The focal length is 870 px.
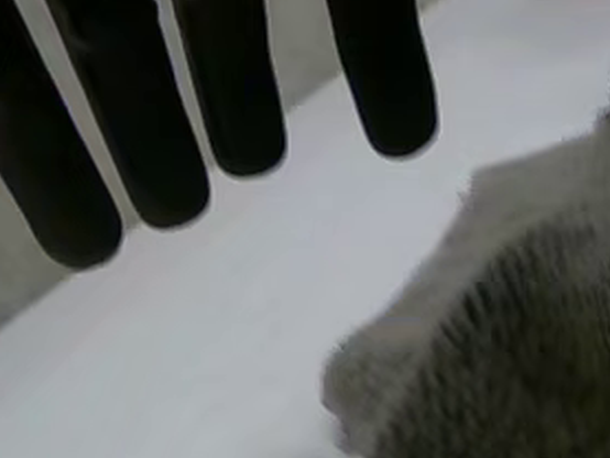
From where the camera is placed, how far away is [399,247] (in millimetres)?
388

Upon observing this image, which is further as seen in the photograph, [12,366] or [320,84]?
[320,84]

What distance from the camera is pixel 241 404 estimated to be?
334mm

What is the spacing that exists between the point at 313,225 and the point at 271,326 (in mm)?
101

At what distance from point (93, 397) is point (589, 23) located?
366mm

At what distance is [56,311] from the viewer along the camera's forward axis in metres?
0.62

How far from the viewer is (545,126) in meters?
0.42

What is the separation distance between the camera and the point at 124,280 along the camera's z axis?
58.7 cm

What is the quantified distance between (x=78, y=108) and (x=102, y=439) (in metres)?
0.38

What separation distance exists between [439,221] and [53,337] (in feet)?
0.94

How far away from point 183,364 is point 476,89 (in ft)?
0.85

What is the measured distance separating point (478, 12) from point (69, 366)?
455 millimetres

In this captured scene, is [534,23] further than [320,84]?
No

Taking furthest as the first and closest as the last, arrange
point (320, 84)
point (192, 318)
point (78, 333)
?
point (320, 84), point (78, 333), point (192, 318)

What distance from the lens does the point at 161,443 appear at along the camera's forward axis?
0.34m

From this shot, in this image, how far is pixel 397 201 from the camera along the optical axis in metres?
0.44

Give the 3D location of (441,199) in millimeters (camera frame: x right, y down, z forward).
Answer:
(65, -13, 413)

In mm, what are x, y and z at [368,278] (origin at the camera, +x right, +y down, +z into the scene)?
(28, 22, 376)

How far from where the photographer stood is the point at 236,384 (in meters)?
0.35

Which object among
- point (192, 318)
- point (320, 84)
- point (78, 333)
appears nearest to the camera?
point (192, 318)

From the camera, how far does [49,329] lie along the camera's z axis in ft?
1.92

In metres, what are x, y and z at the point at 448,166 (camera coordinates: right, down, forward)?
(0.074, -0.031, 0.447)
